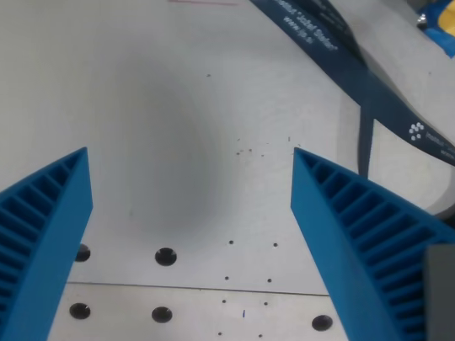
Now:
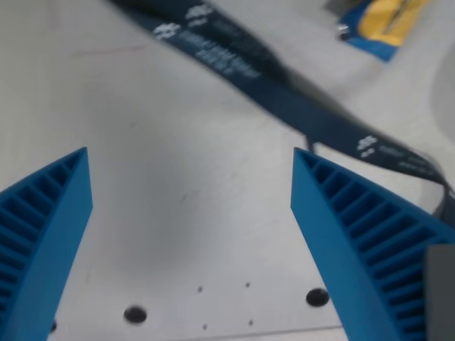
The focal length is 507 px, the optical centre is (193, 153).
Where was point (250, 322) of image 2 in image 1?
[269, 280]
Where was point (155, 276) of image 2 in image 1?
[193, 223]
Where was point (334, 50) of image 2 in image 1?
[405, 38]
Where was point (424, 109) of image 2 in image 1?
out of view
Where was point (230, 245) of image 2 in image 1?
[268, 205]
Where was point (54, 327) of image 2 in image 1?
[85, 256]
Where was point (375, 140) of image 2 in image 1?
[422, 127]
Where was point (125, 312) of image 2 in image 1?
[157, 254]
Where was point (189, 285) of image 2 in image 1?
[222, 236]
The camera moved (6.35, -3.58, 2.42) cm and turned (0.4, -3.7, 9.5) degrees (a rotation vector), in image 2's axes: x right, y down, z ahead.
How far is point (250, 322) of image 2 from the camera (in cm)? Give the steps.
In image 1: (269, 280)
Lens distortion: small
Corrected for the turn = (269, 280) rotated by (-0.4, 3.7, -9.5) degrees = (323, 268)
Parallax in x = 323 - 250 = 73 px
Pixels from centre = 323 - 193 = 130 px
Depth = (focal length * move right - pixels from centre * move ahead) / parallax = (507 * 6.35 - 130 * 2.42) / 73 = (3219.45 - 314.6) / 73 = 2904.85 / 73 = 39.8 cm
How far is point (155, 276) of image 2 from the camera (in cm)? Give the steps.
In image 1: (193, 223)
Lens distortion: small
Corrected for the turn = (193, 223) rotated by (-0.4, 3.7, -9.5) degrees = (238, 223)
Parallax in x = 238 - 155 = 83 px
Pixels from centre = 238 - 193 = 45 px
Depth = (focal length * move right - pixels from centre * move ahead) / parallax = (507 * 6.35 - 45 * 2.42) / 83 = (3219.45 - 108.9) / 83 = 3110.55 / 83 = 37.5 cm
